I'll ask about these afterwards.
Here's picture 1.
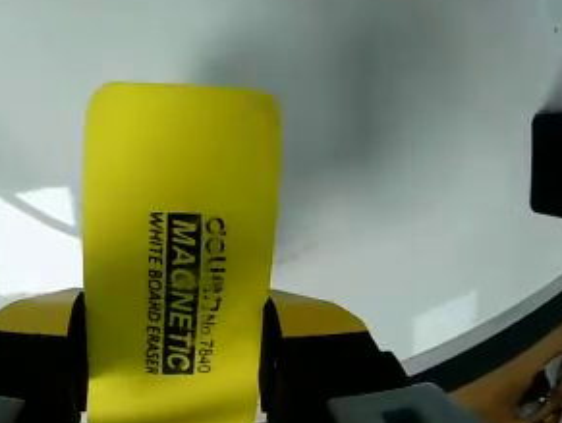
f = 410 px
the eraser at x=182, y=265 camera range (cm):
9.1
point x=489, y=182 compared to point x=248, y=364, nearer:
point x=248, y=364
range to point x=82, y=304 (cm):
8.9
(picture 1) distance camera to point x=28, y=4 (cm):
16.0
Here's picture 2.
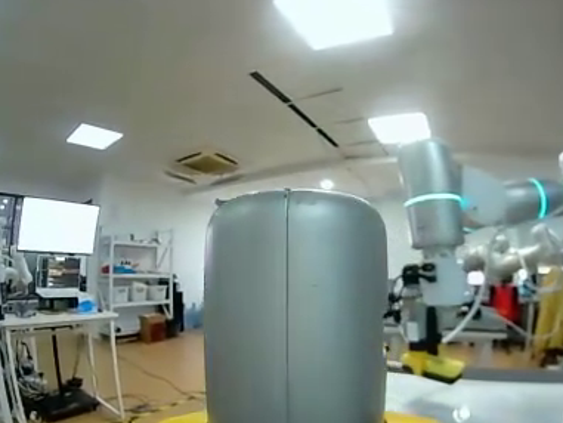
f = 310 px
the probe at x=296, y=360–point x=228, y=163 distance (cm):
451.7
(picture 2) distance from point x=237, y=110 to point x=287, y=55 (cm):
97.7
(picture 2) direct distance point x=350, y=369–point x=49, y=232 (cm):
227.0
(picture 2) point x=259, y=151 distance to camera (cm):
411.2
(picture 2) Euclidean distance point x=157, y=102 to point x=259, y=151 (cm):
162.2
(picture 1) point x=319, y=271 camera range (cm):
23.0
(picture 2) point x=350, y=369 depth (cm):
6.7
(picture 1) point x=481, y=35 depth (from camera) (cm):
23.6
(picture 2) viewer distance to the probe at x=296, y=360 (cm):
6.5
